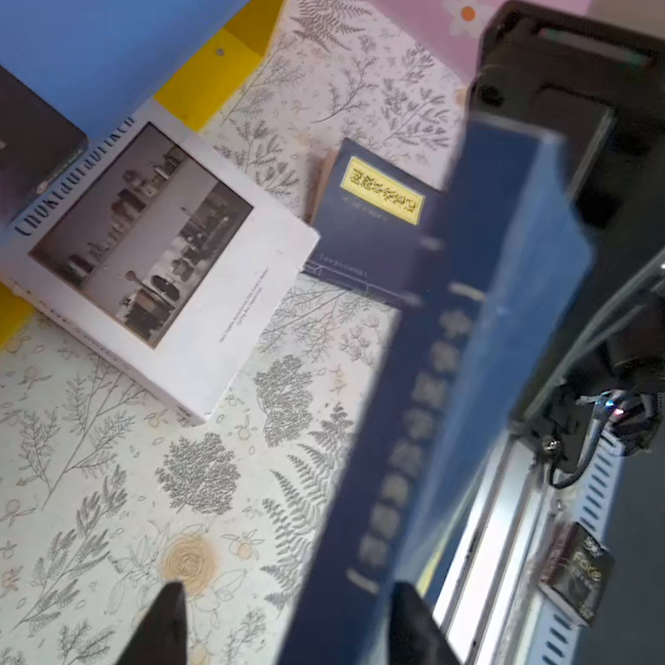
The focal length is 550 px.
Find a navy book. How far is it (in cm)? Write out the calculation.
Position in the image: (372, 201)
Edges: (345, 288), (388, 162)
Size in pixels = √((388 - 345)² + (288 - 162)²) = 133 px
Actual size ≈ 12.9 cm
Distance from the camera = focal length · actual size / size in pixels = 550 · 12.9 / 133 = 53.3 cm
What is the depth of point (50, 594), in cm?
36.8
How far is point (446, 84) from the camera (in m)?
0.678
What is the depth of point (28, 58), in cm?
33.5
